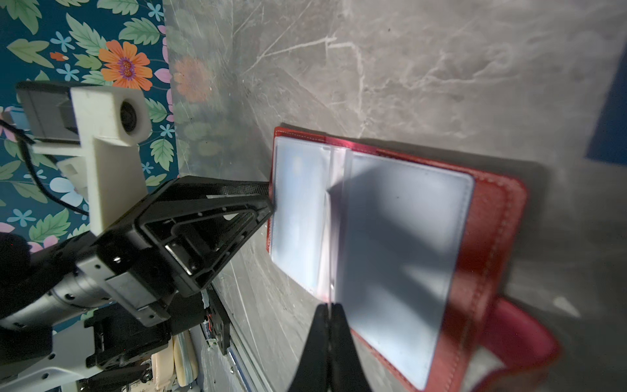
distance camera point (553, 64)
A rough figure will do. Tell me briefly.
In this image, the depth of point (553, 64) is roughly 6 centimetres.
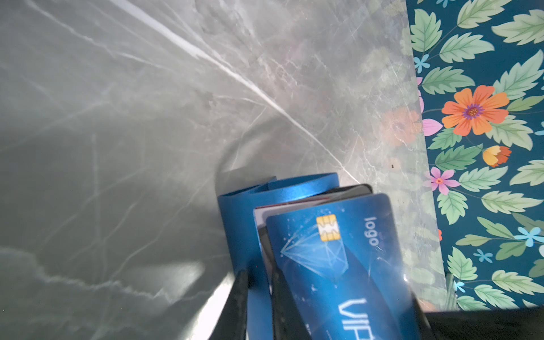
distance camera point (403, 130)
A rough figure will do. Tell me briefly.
In this image, the depth of point (403, 130) is roughly 28 centimetres.
